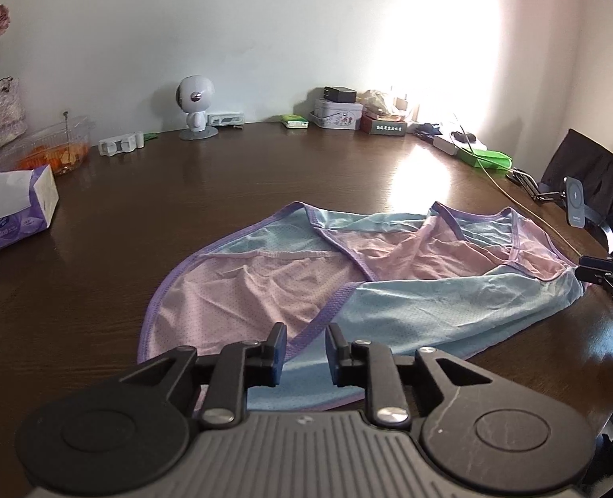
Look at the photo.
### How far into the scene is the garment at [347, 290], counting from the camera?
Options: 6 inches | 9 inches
9 inches

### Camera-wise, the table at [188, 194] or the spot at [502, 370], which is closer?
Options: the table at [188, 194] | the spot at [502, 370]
the spot at [502, 370]

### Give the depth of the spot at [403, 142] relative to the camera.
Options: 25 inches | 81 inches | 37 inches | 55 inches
25 inches

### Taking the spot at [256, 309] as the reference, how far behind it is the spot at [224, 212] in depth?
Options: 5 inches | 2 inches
5 inches

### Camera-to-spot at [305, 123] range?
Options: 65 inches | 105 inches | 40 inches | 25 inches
25 inches

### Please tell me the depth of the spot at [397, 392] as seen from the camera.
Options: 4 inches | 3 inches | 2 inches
3 inches

